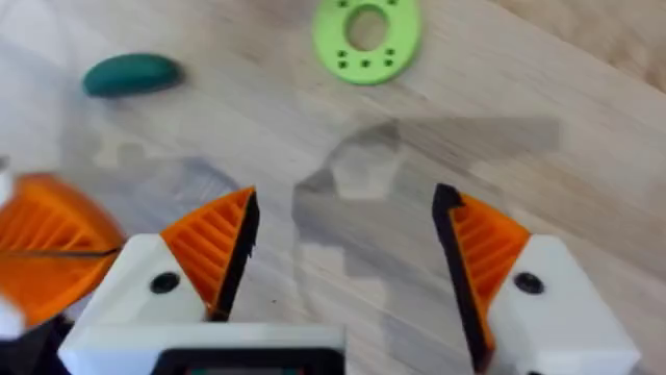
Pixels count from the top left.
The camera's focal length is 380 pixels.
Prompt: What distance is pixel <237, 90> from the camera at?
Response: It's about 34.8 cm away.

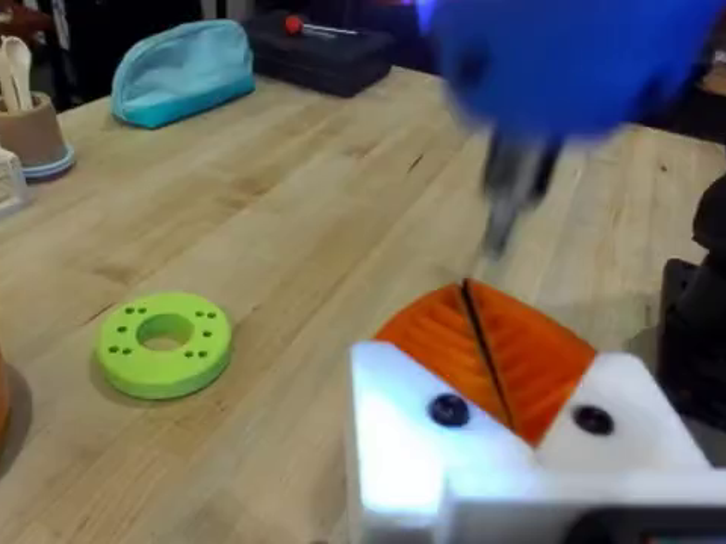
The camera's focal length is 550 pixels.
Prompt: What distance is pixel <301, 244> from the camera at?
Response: It's about 50.1 cm away.

